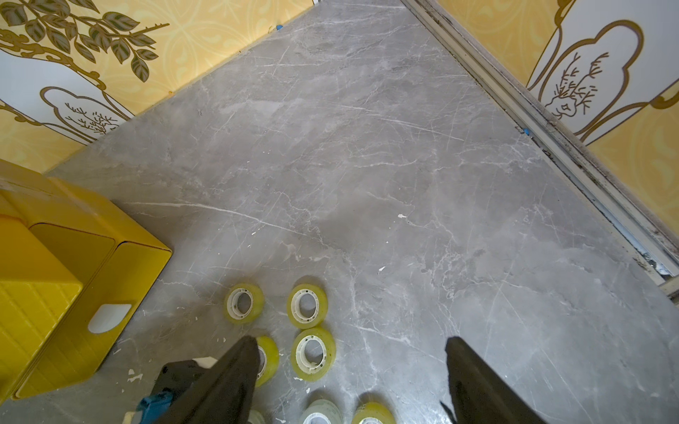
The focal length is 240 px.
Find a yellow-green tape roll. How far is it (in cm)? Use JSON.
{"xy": [309, 370], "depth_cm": 26.4}
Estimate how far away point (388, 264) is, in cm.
29.4
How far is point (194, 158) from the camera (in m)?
0.41
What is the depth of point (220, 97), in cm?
43.9
